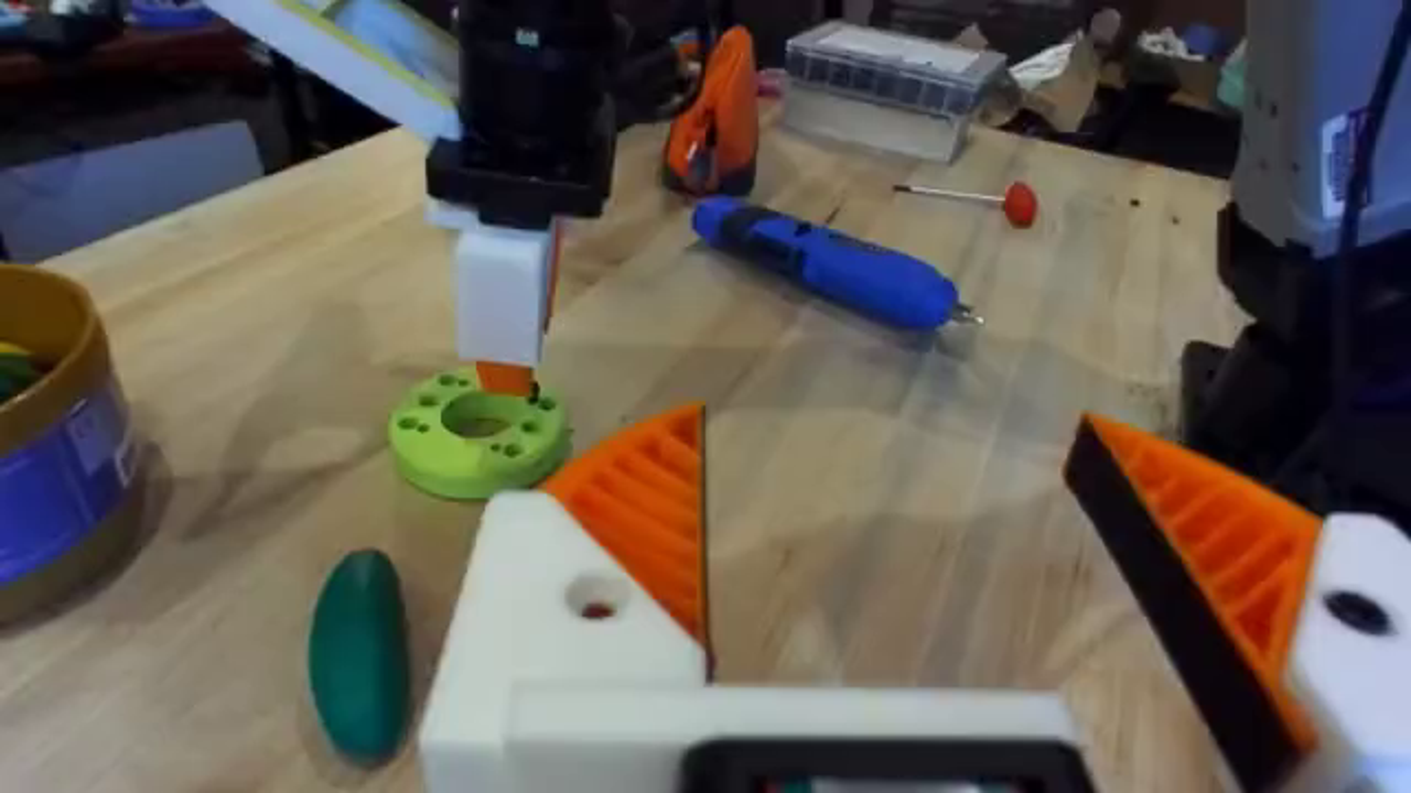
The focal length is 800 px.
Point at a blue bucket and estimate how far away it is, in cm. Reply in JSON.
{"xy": [54, 476], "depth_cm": 29.5}
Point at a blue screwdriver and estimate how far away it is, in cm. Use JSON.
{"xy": [827, 261], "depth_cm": 54.6}
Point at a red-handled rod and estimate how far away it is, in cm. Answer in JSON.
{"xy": [968, 199], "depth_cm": 73.4}
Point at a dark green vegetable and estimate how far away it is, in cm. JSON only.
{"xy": [360, 648], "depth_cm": 28.8}
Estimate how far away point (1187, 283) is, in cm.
63.5
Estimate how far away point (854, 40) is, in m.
0.84
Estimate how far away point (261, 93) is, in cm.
249.8
